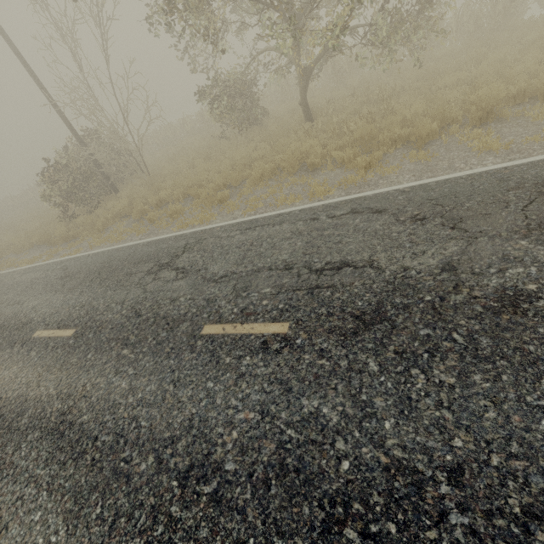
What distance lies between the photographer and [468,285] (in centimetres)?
332

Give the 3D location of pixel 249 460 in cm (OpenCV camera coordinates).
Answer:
(-23, 193, 279)

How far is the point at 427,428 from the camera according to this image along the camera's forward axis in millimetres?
2443

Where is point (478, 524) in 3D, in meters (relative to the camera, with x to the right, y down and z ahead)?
(1.48, 1.80, 1.95)

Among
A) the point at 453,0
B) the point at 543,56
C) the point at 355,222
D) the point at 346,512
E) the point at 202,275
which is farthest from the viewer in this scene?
the point at 453,0

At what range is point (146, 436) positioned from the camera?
3422mm

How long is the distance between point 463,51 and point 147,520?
56.0 feet

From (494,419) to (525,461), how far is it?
1.03 feet

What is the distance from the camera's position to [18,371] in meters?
5.57

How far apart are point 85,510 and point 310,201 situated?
260 inches

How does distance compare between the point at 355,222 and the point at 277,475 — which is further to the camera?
the point at 355,222

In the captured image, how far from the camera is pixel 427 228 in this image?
4359 millimetres

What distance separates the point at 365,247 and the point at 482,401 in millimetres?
2627

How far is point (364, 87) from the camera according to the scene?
12.2 metres

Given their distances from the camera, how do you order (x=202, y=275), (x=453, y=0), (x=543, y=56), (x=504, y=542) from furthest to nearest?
(x=453, y=0) > (x=543, y=56) > (x=202, y=275) > (x=504, y=542)

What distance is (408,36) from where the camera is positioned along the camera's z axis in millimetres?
8961

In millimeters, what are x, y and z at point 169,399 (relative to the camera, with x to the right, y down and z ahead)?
(-1389, 1735, 3689)

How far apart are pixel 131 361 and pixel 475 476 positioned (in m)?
4.61

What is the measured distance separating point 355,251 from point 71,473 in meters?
5.01

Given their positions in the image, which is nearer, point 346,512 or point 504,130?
point 346,512

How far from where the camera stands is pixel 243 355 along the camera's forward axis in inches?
149

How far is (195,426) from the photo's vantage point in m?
3.28

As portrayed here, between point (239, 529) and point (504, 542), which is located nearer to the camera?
point (504, 542)
